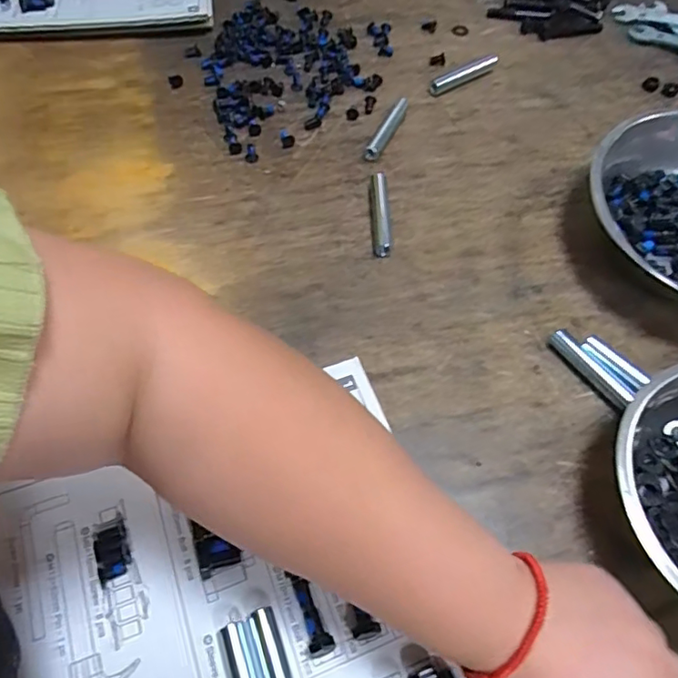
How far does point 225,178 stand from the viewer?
1.775 ft

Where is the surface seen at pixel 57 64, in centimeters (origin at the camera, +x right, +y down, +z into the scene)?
(-30.9, -30.2, 62.0)

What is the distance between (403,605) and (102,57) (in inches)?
25.25

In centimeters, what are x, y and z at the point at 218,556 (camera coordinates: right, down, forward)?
(-7.6, 13.7, 35.5)

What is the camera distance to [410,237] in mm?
513

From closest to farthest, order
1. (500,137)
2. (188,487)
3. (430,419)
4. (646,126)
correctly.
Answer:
(188,487) < (430,419) < (646,126) < (500,137)

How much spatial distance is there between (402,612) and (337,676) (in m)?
0.106

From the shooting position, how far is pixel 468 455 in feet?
1.335

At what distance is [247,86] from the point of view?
1.973ft

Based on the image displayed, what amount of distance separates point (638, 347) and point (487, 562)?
282 millimetres

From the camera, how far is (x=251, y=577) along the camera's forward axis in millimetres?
357

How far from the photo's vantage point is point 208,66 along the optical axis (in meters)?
0.620

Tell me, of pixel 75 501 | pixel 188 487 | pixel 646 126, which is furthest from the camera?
pixel 646 126

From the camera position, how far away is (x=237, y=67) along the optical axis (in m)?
0.621

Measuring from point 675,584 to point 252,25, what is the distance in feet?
2.203

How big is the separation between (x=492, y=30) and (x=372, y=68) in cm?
17.6

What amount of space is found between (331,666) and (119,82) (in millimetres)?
593

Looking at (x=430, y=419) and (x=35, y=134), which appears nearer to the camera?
(x=430, y=419)

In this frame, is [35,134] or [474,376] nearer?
[474,376]

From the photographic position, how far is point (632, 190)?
20.54 inches

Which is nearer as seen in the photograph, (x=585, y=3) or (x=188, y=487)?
(x=188, y=487)

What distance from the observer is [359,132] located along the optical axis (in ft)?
1.908

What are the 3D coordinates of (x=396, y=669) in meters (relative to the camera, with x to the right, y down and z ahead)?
(0.034, 0.197, 0.334)
